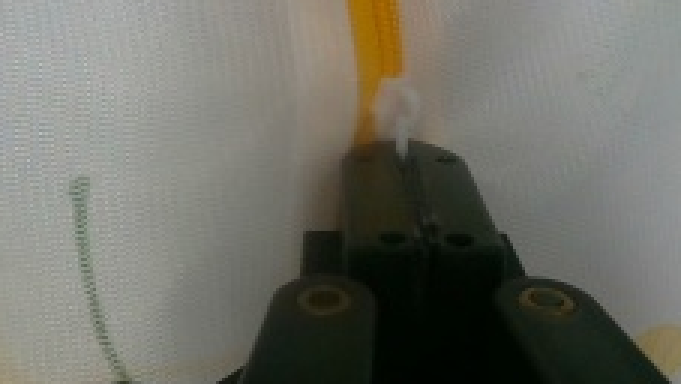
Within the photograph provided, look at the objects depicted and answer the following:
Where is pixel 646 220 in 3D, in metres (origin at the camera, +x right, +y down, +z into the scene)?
(0.056, 0.005, 0.121)

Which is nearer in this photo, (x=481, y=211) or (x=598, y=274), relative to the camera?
(x=481, y=211)

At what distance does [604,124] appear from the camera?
118 mm

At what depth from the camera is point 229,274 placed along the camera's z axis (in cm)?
10.0

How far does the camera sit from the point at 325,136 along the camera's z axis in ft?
0.33

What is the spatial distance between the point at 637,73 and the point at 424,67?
1.97 inches

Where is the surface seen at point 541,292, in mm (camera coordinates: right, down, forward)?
(23, 11, 74)

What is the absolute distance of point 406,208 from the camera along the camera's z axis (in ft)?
0.28

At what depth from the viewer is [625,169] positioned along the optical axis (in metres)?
0.12

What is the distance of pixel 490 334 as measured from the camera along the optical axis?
0.07 meters

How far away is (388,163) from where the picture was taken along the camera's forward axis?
9.7cm

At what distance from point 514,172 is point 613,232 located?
0.073ft

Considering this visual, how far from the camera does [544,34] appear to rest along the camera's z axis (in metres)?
0.12

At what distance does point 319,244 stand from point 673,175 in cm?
8.0

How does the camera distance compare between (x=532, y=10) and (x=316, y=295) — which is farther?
(x=532, y=10)

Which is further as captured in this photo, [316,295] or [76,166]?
[76,166]

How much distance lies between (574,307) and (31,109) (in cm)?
7.8

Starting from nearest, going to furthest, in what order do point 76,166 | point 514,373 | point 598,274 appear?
point 514,373, point 76,166, point 598,274

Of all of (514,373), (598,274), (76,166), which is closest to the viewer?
(514,373)

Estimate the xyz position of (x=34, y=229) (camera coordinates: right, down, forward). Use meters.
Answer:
(-0.044, 0.005, 0.094)

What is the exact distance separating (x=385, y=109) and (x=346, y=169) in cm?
1.4

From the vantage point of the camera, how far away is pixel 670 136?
0.13m
